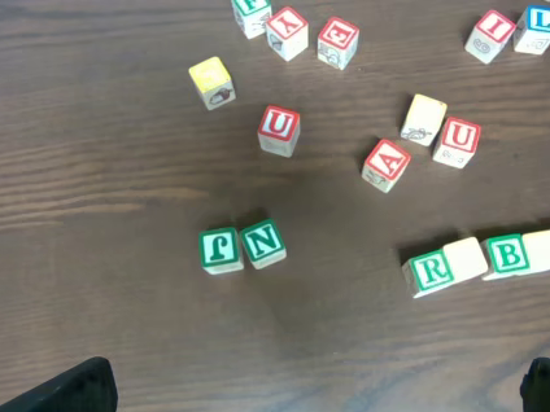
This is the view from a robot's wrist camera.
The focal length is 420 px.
Prompt: If the green-lettered block at x=265, y=245 and the pale block at x=426, y=114 traded places in a tray, with the pale block at x=426, y=114 moving to where the green-lettered block at x=265, y=245 is, which way in the image would the pale block at x=426, y=114 move, right or left? Answer in JSON.
Response: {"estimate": "left"}

Prompt: If the pale block at x=426, y=114 were nudged slightly to the left in the image, would the gap between it and the green-lettered block at x=265, y=245 in the photo shrink? Answer in JSON.
Response: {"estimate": "yes"}

Prompt: If the photo is rotated 90 degrees clockwise, which ends up farther right: the pale block at x=426, y=114 or the green-lettered block at x=265, y=245? Answer in JSON.
Response: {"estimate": "the pale block"}

